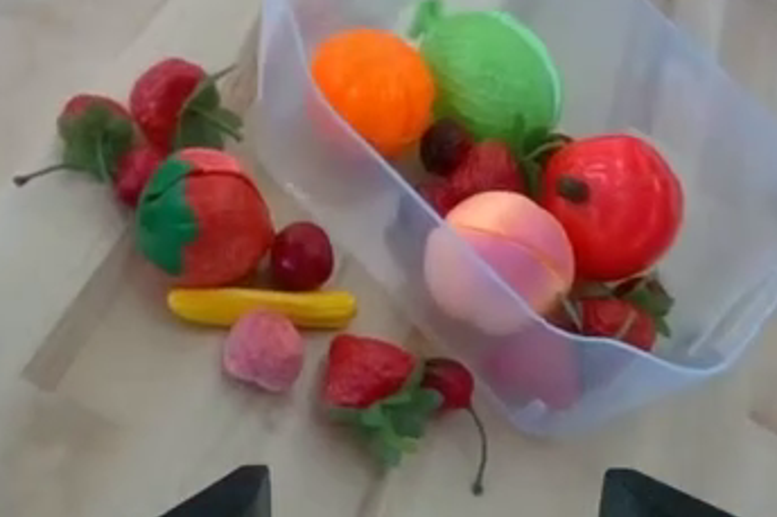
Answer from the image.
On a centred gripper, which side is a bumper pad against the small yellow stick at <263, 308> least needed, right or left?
right
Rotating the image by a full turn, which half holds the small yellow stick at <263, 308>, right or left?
left
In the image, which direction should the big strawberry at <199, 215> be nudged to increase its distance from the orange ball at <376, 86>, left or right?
left
